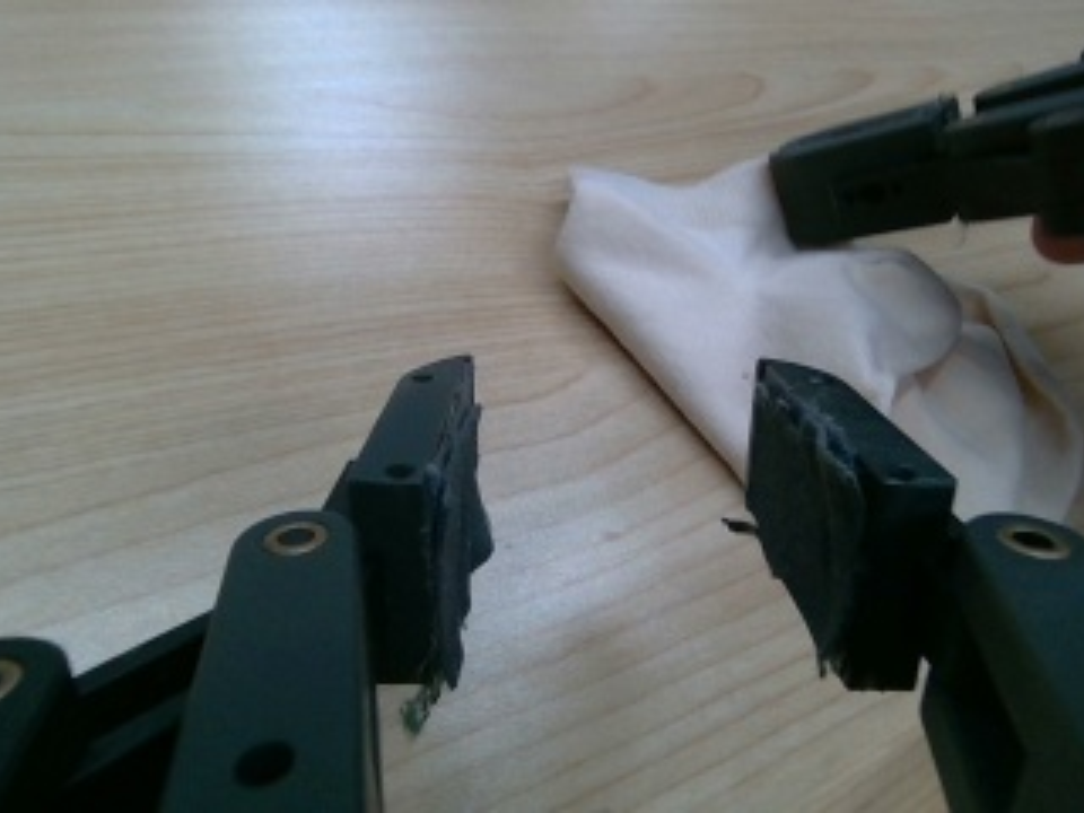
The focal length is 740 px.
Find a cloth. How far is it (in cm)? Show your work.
Location: (689, 272)
Edges: (565, 212), (1070, 504)
Apparent size = √((1070 - 565)² + (504 - 212)²) = 583 px
Real size ≈ 13.4 cm
Distance from the camera = focal length × real size / apparent size = 740 × 13.4 / 583 = 17.0 cm
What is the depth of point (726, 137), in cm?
21.5
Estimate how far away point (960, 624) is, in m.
0.068
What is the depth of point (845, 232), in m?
0.170
